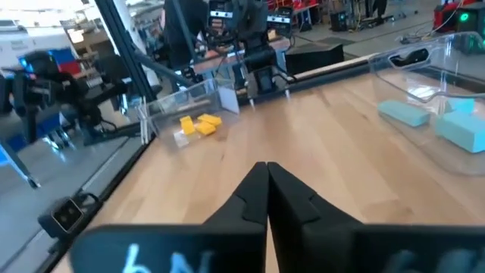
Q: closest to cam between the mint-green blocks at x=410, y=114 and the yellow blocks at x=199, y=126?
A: mint-green blocks
